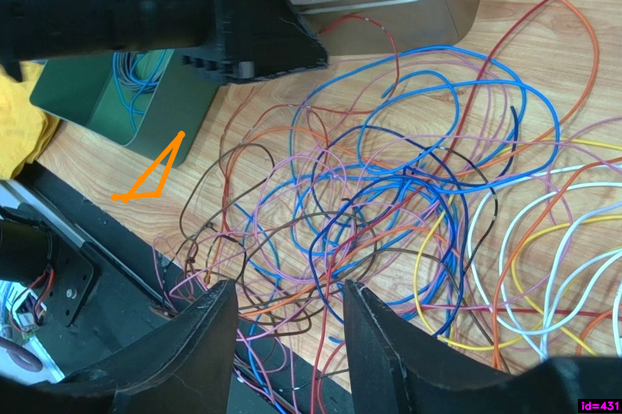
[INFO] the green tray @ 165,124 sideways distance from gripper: left: 10.8 centimeters
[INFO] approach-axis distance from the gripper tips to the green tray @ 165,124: 24.2 centimeters
